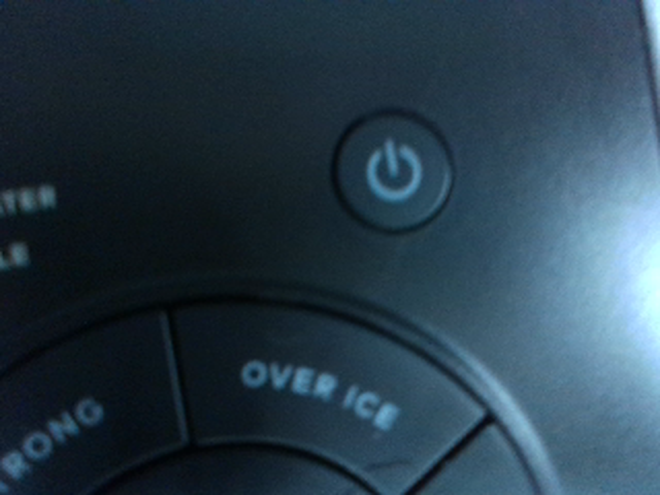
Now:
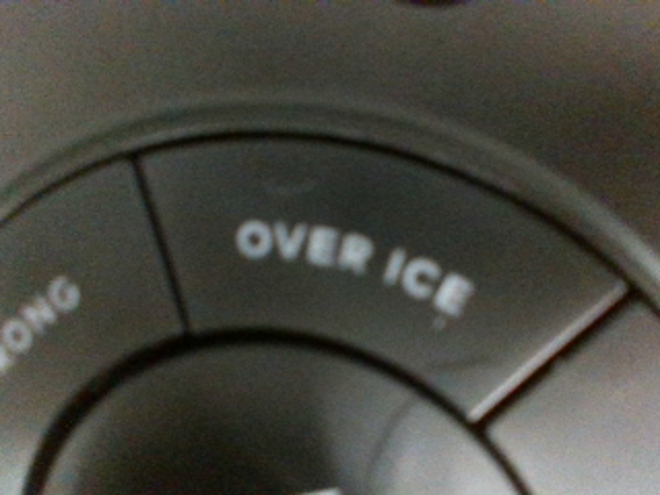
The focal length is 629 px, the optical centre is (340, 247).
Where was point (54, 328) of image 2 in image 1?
[75, 441]
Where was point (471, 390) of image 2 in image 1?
[391, 483]
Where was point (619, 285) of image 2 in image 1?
[482, 412]
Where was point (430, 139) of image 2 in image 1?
[377, 313]
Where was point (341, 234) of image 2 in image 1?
[316, 372]
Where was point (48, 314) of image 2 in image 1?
[72, 428]
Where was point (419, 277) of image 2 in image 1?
[366, 404]
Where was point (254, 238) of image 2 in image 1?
[254, 373]
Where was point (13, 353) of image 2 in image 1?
[31, 461]
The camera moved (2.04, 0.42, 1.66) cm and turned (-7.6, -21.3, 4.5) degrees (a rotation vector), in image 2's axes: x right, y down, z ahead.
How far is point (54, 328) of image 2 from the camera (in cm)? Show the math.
In image 1: (75, 441)
Lens distortion: small
Without the rotation = (75, 441) rotated by (7.6, 21.3, -4.5) degrees = (338, 351)
Shift in x = 338 - 54 = 284 px
Pixels from centre = 338 - 340 = -2 px
Depth = (focal length × move right - pixels from centre × move ahead) / shift = (629 × 2.04 - (-2) × 1.66) / 284 = (1283.16 - (-3.32)) / 284 = 1286.48 / 284 = 4.5 cm
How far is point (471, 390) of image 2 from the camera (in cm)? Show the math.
In image 1: (391, 483)
Lens distortion: small
Without the rotation = (391, 483) rotated by (7.6, 21.3, -4.5) degrees = (656, 397)
Shift in x = 656 - 471 = 185 px
Pixels from centre = 656 - 340 = 316 px
Depth = (focal length × move right - pixels from centre × move ahead) / shift = (629 × 2.04 - 316 × 1.66) / 185 = (1283.16 - 524.56) / 185 = 758.6 / 185 = 4.1 cm
